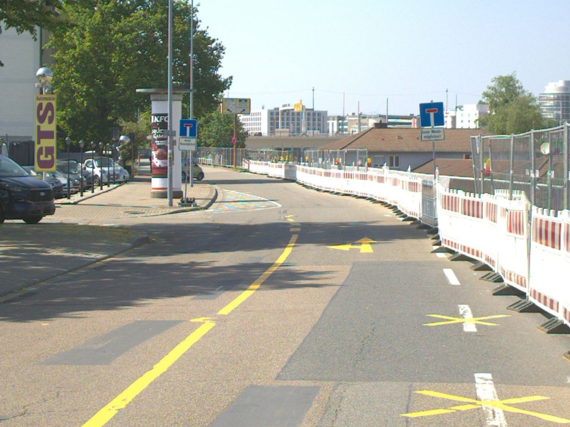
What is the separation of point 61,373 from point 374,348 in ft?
8.80

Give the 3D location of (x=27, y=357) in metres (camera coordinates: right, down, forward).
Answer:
(-2.07, 1.15, 12.78)

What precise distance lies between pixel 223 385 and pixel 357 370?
119cm

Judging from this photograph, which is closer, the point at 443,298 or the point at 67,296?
the point at 443,298

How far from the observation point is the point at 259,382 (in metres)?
11.1

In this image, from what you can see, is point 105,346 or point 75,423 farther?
point 105,346

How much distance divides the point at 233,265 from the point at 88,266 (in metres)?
2.28

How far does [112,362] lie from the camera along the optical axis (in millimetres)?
12320

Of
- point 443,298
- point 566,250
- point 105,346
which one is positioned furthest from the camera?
point 443,298

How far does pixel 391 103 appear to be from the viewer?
39.3m

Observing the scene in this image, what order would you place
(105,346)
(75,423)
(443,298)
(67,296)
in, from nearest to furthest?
(75,423) < (105,346) < (443,298) < (67,296)

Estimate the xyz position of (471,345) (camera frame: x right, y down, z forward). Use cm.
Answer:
(156, 110, 1332)

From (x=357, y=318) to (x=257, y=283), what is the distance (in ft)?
16.4

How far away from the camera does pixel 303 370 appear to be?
11632 mm

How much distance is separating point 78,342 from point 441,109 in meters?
26.3

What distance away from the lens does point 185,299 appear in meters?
18.4

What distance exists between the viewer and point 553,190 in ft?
65.9

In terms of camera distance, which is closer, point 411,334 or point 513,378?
point 513,378

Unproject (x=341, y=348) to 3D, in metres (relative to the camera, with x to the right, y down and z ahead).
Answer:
(0.47, 1.11, 13.13)

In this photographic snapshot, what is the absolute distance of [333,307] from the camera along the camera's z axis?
17.1 m

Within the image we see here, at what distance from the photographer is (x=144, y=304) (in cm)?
1784

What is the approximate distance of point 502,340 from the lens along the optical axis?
13.8 metres

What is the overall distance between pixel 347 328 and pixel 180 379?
3.70m
